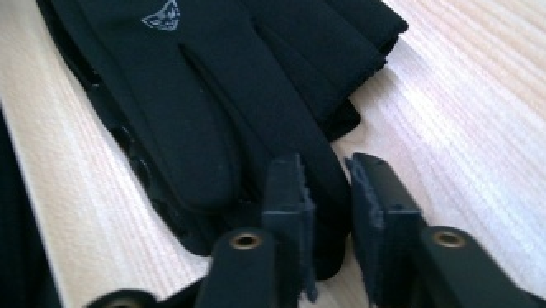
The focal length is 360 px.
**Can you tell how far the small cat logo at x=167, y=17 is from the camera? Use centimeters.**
13.2 centimeters.

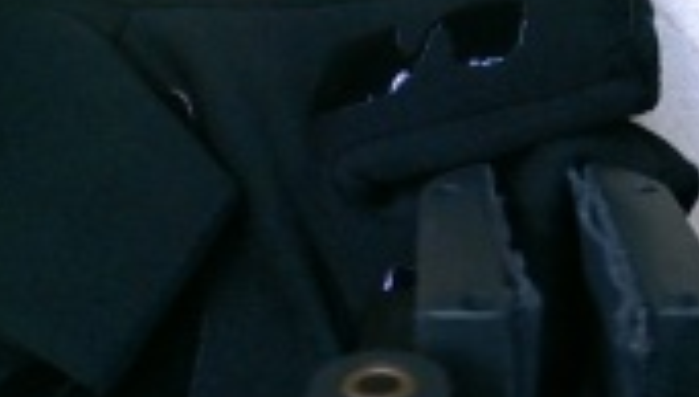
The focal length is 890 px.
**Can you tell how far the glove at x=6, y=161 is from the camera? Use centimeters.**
11.2 centimeters.

